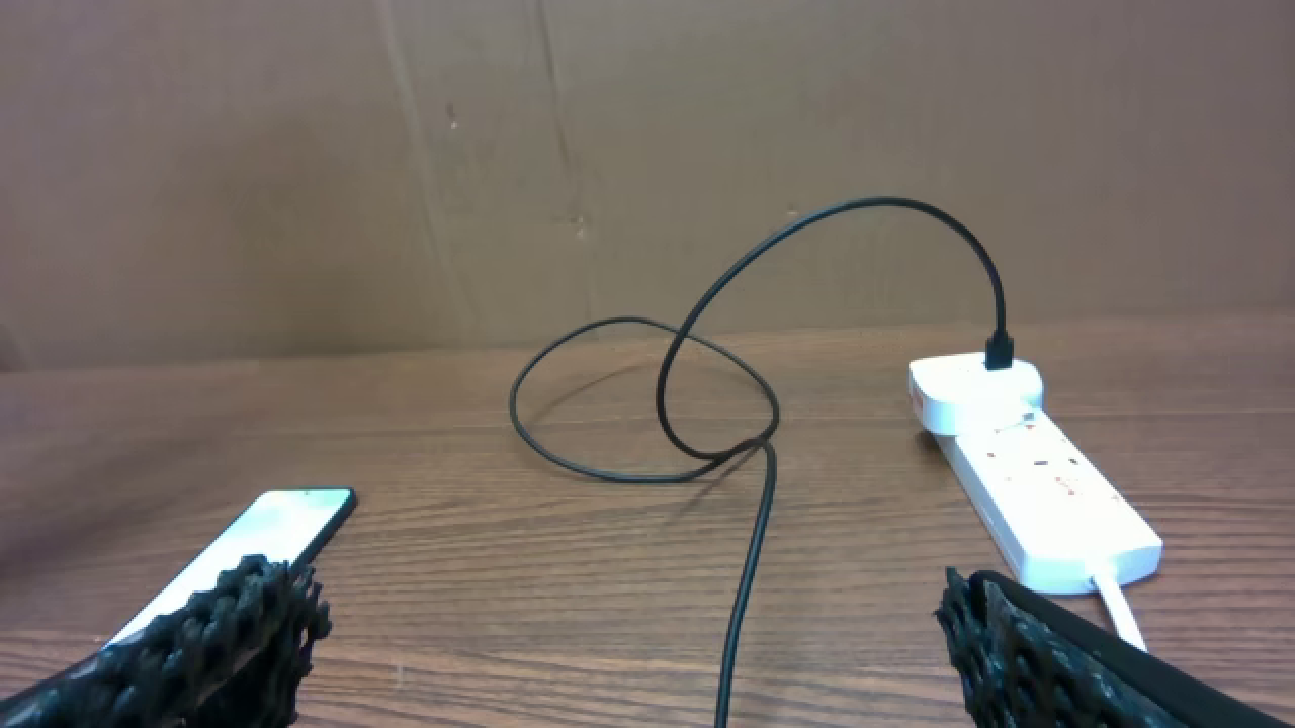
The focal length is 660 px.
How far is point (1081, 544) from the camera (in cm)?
30.3
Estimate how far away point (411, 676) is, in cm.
31.4
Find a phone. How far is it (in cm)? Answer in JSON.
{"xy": [286, 526], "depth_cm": 42.2}
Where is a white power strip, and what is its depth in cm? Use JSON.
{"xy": [1081, 547], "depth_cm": 30.2}
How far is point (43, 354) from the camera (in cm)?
83.5
